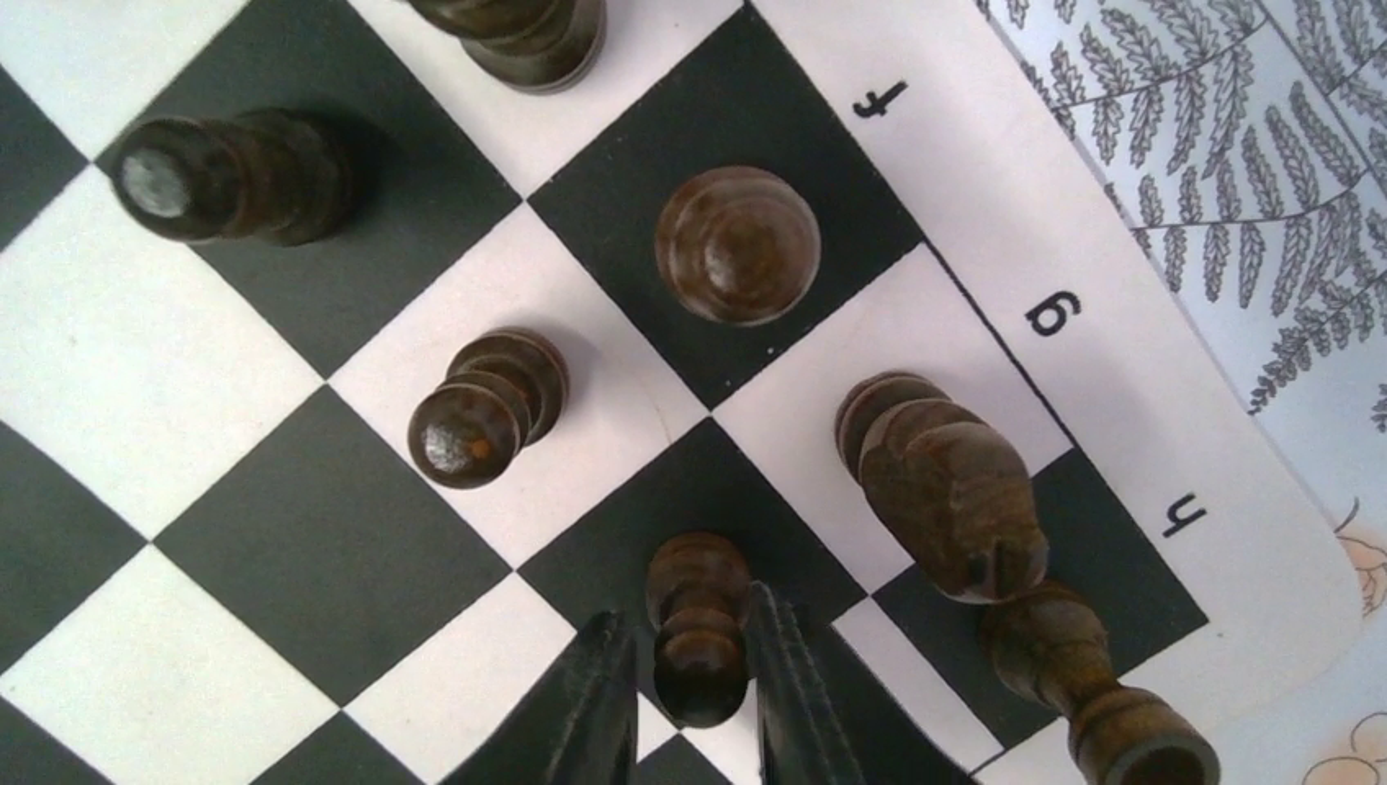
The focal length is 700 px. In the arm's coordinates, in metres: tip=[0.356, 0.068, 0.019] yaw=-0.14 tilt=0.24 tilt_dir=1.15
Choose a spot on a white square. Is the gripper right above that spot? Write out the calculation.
White square: at (151, 380)
Going straight down, the gripper lands at: (710, 648)
Error right in the image ≈ -0.075 m
Error up in the image ≈ 0.037 m
Image right, in the arm's axes = (cos(yaw), sin(yaw)) = (cos(-0.14), sin(-0.14)) = (0.990, -0.140)
Image up, in the arm's axes = (-sin(yaw), cos(yaw)) = (0.140, 0.990)
Move = error right × image right + error up × image up = -0.075 × (0.990, -0.140) + 0.037 × (0.140, 0.990) = (-0.069, 0.047) m
Target = tip + move = (0.356, 0.068) + (-0.069, 0.047) = (0.287, 0.115) m
Length of the move = √((-0.069)² + 0.047²) = 0.083 m
Lined up (within 0.02 m)? 0.083 ≥ 0.02, so no
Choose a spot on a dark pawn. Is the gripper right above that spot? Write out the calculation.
Dark pawn: at (233, 179)
Going straight down, the gripper lands at: (710, 648)
Error right in the image ≈ -0.046 m
Error up in the image ≈ 0.060 m
Image right, in the arm's axes = (cos(yaw), sin(yaw)) = (cos(-0.14), sin(-0.14)) = (0.990, -0.140)
Image up, in the arm's axes = (-sin(yaw), cos(yaw)) = (0.140, 0.990)
Move = error right × image right + error up × image up = -0.046 × (0.990, -0.140) + 0.060 × (0.140, 0.990) = (-0.037, 0.066) m
Target = tip + move = (0.356, 0.068) + (-0.037, 0.066) = (0.319, 0.134) m
Length of the move = √((-0.037)² + 0.066²) = 0.076 m
Lined up (within 0.02 m)? 0.076 ≥ 0.02, so no
